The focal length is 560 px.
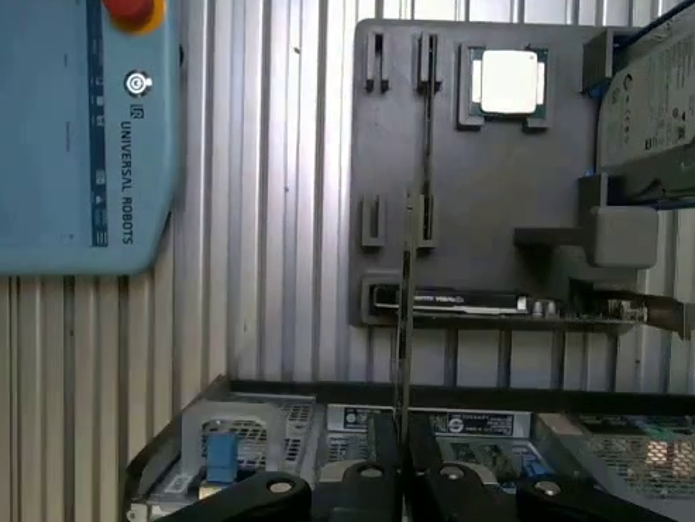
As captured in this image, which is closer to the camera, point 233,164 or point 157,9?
point 157,9

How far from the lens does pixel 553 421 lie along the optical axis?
1.200ft

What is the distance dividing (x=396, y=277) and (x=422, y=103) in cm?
12.4

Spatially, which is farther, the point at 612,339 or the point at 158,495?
the point at 612,339

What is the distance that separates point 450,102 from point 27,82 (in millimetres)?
284

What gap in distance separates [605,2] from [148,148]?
33.5 cm

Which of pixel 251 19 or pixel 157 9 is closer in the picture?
pixel 157 9

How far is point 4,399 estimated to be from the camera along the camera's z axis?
0.406m

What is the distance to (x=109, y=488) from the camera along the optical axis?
406 mm

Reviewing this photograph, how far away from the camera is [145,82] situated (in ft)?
1.170

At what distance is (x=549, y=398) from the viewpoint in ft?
1.271

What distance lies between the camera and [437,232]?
375 millimetres

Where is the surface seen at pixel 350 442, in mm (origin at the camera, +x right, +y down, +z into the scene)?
(2, 123, 377)

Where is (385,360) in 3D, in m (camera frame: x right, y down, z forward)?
(0.028, 0.072, 0.403)

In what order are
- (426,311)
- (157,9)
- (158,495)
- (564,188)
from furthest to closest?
(564,188) → (157,9) → (426,311) → (158,495)

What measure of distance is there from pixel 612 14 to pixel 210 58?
11.43 inches

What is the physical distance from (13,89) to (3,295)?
0.146 m

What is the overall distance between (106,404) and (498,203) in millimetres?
317

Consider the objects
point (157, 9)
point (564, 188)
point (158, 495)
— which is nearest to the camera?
point (158, 495)

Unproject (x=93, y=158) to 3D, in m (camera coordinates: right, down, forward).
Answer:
(-0.167, -0.067, 0.366)

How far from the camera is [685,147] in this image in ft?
0.930

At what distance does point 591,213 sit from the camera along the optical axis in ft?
0.863

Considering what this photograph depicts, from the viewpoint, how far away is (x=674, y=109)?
293 millimetres
